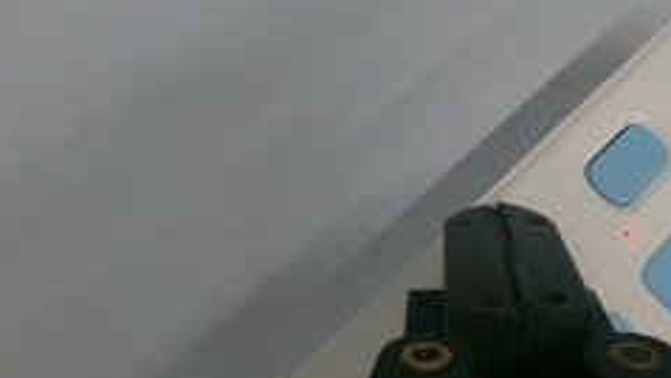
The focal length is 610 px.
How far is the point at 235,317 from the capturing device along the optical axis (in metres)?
0.142

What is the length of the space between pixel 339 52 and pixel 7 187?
8.4 cm

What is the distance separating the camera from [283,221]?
0.148m

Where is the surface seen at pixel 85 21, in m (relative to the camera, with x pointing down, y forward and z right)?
(-0.042, 0.167, -0.061)

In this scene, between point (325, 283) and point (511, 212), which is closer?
point (511, 212)

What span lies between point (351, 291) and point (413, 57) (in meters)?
0.063

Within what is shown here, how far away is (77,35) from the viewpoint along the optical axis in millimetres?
166

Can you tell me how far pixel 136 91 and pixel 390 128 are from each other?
6.2cm

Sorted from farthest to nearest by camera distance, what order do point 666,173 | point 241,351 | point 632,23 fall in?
point 632,23, point 241,351, point 666,173

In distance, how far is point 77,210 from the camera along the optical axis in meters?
0.151

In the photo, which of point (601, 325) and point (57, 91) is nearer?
point (601, 325)

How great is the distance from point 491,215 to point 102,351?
3.64 inches

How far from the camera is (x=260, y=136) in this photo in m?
0.155

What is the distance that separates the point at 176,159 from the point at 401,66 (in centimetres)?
6.0

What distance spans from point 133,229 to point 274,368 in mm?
46

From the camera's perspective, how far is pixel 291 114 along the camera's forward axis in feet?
0.513

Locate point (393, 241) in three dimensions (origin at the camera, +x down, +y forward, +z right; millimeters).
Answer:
(12, 145, 14)

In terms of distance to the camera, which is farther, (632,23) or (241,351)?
(632,23)

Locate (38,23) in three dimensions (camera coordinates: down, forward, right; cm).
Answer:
(-4.1, 16.7, -7.2)

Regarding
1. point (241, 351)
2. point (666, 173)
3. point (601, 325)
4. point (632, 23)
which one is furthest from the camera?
point (632, 23)

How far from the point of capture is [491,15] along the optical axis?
16.3 centimetres

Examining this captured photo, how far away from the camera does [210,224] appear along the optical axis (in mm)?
149

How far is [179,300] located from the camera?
0.144 meters
